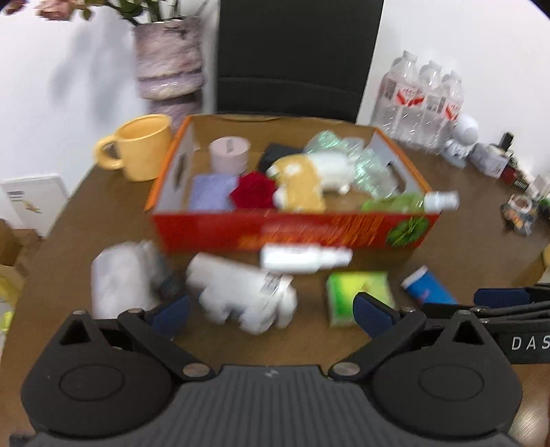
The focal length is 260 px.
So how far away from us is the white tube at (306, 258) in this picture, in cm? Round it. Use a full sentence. The white tube at (306, 258) sits 26 centimetres from the camera.
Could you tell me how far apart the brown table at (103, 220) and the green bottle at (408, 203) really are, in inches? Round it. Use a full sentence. The straight-line distance between the brown table at (103, 220) and the green bottle at (408, 203) is 16 inches.
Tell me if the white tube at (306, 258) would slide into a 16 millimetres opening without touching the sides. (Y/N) N
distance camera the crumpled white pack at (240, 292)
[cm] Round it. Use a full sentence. The estimated depth of the crumpled white pack at (240, 292) from the camera is 22 centimetres.
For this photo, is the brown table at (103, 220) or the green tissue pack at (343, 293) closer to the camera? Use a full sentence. In the comparison between the brown table at (103, 220) and the green tissue pack at (343, 293), the closer to the camera is the green tissue pack.
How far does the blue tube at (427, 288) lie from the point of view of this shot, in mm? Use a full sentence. Relative to the camera, the blue tube at (427, 288) sits at a depth of 261 millimetres.
